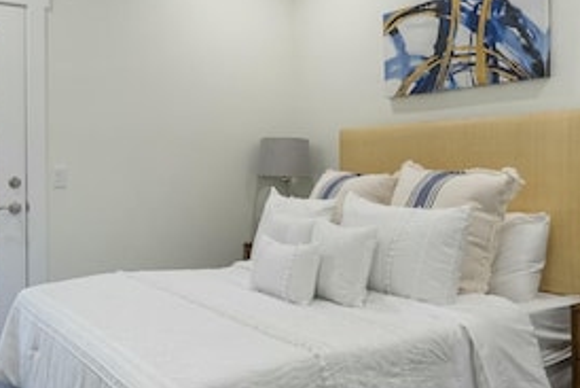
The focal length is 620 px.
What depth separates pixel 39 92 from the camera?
11.5 ft

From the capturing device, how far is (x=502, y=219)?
2867 millimetres

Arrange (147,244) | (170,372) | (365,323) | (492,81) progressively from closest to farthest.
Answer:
(170,372) < (365,323) < (492,81) < (147,244)

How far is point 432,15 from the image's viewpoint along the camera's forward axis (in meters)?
3.52

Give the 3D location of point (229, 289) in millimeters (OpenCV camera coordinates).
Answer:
(-277, 418, 2754)

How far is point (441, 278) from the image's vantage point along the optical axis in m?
2.57

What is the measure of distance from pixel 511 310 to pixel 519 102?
1.20 m

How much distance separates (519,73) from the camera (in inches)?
124

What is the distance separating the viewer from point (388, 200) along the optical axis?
3290 millimetres

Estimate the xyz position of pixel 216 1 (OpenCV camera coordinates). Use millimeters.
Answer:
(-521, -1348, 4241)

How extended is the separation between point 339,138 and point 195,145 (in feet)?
3.20

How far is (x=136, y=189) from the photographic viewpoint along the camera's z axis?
3945 millimetres

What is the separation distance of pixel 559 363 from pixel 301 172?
208cm

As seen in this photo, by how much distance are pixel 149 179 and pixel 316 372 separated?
96.4 inches

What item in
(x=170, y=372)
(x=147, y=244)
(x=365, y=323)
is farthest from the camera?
(x=147, y=244)

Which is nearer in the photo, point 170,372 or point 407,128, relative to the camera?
point 170,372

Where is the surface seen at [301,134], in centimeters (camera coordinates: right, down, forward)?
(7, -44, 458)

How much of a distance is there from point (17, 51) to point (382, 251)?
2350 mm

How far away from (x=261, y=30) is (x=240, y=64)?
1.05 feet

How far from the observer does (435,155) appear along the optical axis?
11.3ft

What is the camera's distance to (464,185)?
9.48 feet

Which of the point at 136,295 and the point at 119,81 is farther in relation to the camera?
the point at 119,81
